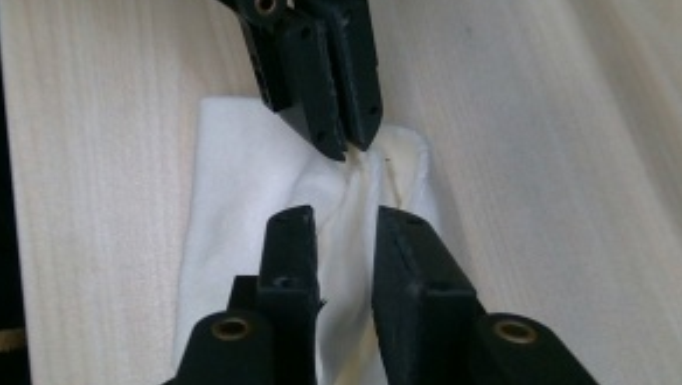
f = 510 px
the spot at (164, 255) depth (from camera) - 16.4 centimeters
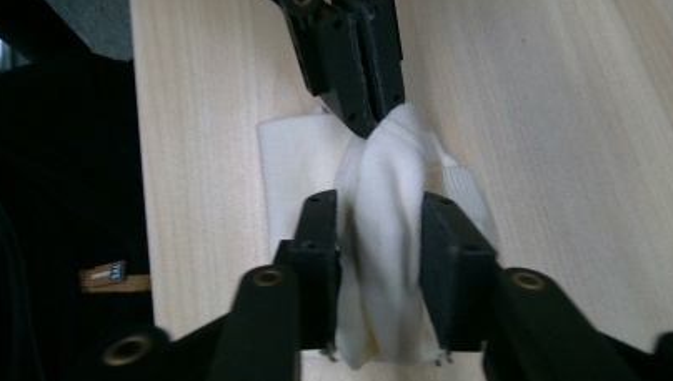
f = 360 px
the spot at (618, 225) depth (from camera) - 12.7 centimeters
